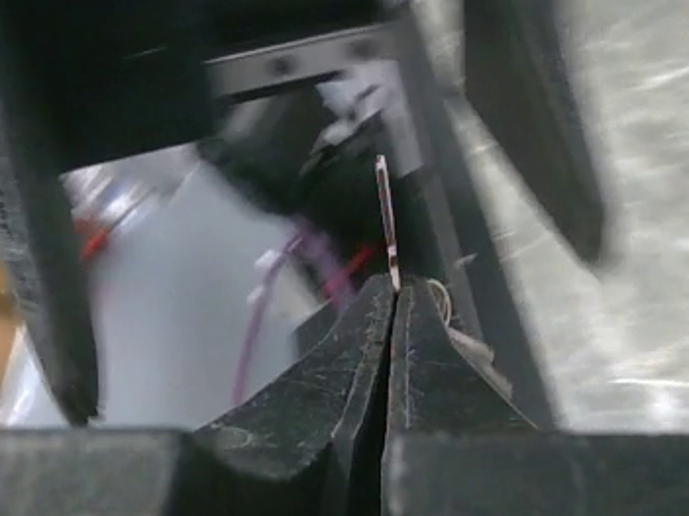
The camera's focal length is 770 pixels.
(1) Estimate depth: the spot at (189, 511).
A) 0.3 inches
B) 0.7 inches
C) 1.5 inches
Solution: C
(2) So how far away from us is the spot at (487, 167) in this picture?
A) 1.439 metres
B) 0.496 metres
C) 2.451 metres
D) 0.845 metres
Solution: B
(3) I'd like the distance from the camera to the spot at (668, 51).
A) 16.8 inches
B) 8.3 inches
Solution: A
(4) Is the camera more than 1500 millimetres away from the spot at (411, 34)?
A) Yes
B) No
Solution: B
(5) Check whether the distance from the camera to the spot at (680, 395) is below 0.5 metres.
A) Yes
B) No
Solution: A
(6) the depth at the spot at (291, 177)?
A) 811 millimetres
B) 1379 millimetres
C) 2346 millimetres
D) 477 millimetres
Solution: D
